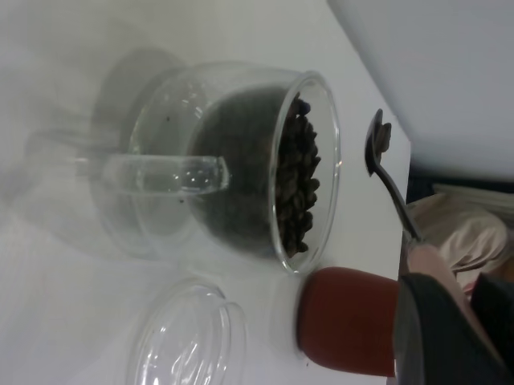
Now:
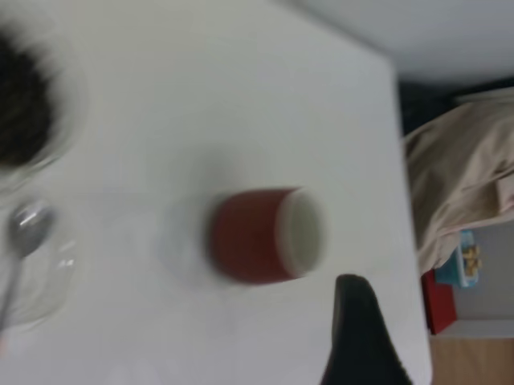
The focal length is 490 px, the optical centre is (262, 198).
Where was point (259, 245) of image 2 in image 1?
[371, 338]
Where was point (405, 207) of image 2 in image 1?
hidden
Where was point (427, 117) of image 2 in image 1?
[408, 195]
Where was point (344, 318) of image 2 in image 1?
on the gripper
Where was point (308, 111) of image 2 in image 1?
[369, 182]
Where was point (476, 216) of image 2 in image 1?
hidden
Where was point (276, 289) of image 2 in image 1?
hidden
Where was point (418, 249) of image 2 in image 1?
hidden
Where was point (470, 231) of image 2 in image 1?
hidden
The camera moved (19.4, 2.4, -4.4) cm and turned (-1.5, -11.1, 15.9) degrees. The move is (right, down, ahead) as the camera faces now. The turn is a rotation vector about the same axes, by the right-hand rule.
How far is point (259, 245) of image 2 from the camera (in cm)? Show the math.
Match in image 1: (371, 338)
Lens distortion: small
Corrected for the turn = (371, 338) rotated by (1.5, 11.1, -15.9) degrees = (510, 283)
Parallax in x = 510 − 259 = 251 px
Pixels from centre = 510 − 262 = 248 px
Depth = (focal length × move right − pixels from centre × move ahead) ÷ parallax = (490 × 19.4 − 248 × (-4.4)) ÷ 251 = (9506 − (-1091.2)) ÷ 251 = 10597.2 ÷ 251 = 42.2 cm
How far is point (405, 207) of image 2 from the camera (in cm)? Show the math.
Match in image 1: hidden, so can't triangulate
Depth by eye ≈ 91.8 cm
